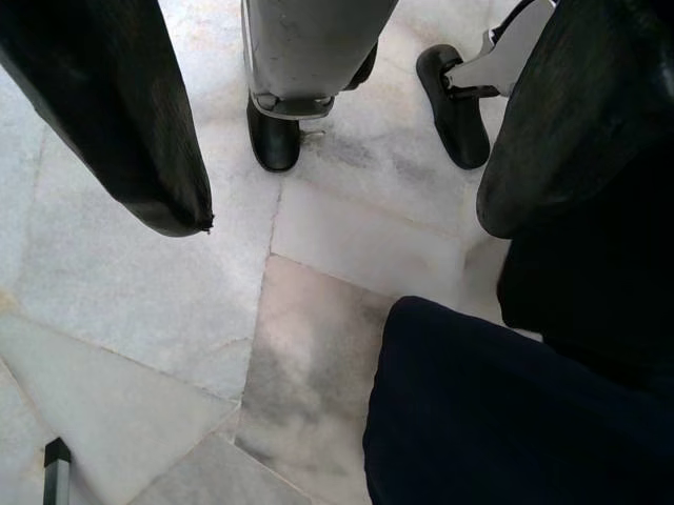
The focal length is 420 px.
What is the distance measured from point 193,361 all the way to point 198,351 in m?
0.015

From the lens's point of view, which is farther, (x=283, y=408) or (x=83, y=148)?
(x=283, y=408)

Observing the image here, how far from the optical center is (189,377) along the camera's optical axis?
574mm

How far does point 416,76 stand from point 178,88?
0.605 meters

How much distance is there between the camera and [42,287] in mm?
542

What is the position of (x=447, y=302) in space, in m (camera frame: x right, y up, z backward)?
(0.166, -0.061, -0.629)

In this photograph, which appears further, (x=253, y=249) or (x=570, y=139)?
(x=253, y=249)

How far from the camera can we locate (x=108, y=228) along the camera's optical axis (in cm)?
55.1

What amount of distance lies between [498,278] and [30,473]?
0.698 m

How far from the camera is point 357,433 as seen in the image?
2.048ft

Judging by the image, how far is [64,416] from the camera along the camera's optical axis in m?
0.548

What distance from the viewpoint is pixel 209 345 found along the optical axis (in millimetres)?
577

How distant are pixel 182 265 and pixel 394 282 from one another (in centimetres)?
29.8

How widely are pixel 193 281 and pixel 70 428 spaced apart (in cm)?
25.0

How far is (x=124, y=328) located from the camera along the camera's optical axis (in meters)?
0.558

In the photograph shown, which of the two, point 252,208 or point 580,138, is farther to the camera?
point 252,208

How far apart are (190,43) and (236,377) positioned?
1.496 feet

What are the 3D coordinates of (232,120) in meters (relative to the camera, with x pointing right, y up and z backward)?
(-0.142, 0.192, -0.566)

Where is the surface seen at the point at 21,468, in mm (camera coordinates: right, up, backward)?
(-407, -267, -539)

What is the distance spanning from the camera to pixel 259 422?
59.6 centimetres

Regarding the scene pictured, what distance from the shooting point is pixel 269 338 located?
591 millimetres
